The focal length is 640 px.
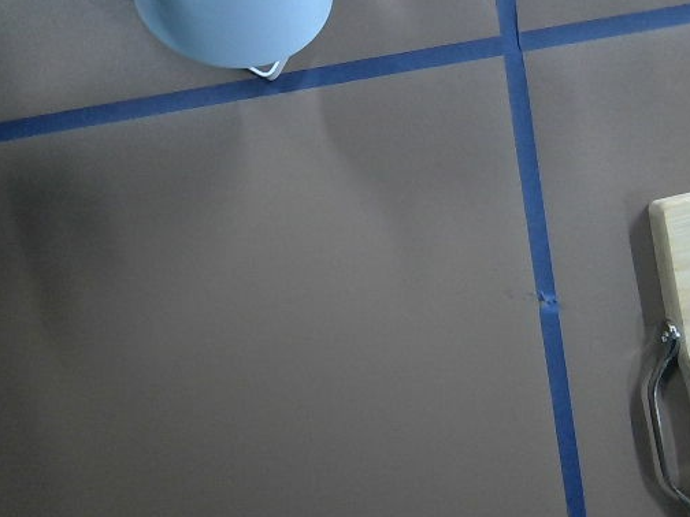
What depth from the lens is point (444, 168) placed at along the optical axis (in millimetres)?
325

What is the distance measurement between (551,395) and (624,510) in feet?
0.248

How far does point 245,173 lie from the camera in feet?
1.084

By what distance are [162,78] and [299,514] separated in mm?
242

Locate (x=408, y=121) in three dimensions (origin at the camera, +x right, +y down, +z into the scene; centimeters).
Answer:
(3.3, -7.1, 32.4)

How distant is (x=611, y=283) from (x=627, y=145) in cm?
7.2

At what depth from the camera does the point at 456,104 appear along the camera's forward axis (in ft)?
1.055

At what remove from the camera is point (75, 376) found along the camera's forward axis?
0.346 metres

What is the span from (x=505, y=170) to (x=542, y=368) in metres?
0.107

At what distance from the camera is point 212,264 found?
1.102 ft

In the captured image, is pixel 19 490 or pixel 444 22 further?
pixel 19 490

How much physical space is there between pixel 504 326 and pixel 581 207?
2.90 inches

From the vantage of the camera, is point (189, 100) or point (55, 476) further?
point (55, 476)

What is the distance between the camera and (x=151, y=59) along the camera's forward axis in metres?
0.327

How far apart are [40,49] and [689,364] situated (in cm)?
36.9

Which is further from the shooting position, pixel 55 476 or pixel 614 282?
pixel 55 476

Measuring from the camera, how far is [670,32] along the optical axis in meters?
0.312

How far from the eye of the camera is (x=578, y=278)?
329 mm

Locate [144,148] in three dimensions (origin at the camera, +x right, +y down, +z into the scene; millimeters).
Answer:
(-104, -57, 331)

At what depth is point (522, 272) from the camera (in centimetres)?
32.9

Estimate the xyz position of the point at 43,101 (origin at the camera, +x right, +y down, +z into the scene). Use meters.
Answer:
(-0.156, -0.081, 0.332)
